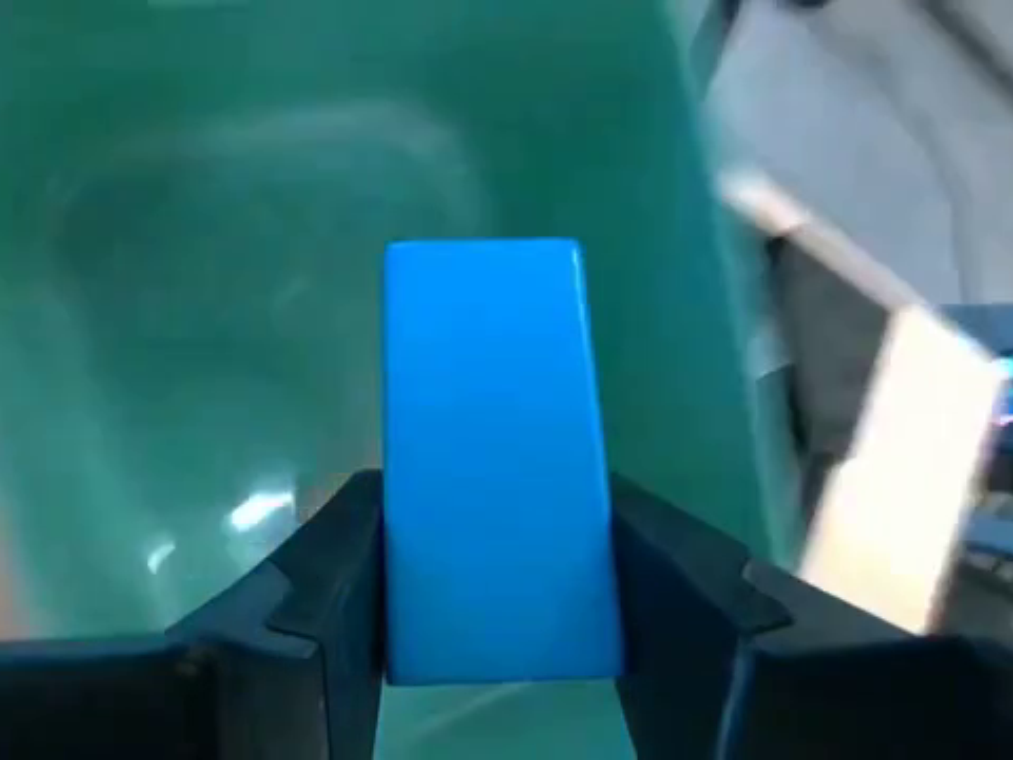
Whats the length of the blue block @ (499, 562)
(in centimeters)
Answer:
5.8 cm
Jaw opening for the blue block @ (499, 562) (centimeters)?
Answer:
2.8 cm
Please report the distance between the lens and the blue block @ (499, 562). (in centimeters)
Answer:
8.5 cm
